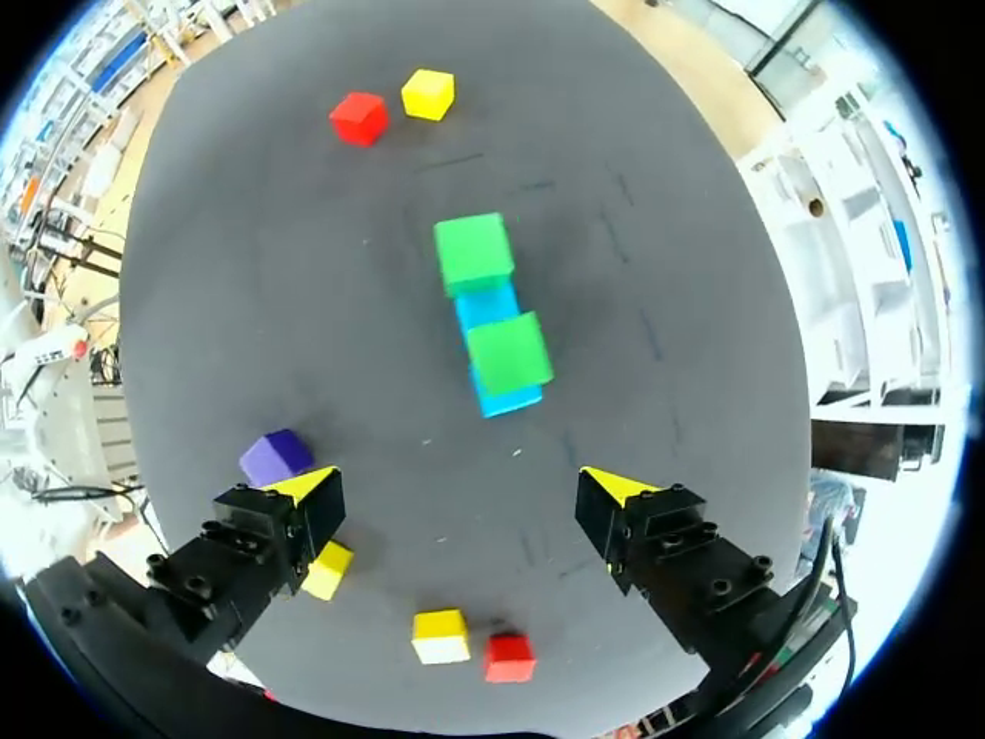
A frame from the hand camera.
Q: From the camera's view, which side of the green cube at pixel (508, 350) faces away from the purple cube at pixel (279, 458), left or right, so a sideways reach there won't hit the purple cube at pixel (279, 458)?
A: right
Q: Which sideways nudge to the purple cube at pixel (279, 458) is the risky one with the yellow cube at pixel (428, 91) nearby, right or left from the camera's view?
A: right
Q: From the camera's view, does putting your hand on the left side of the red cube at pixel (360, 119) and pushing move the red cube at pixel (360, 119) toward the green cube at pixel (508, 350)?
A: yes
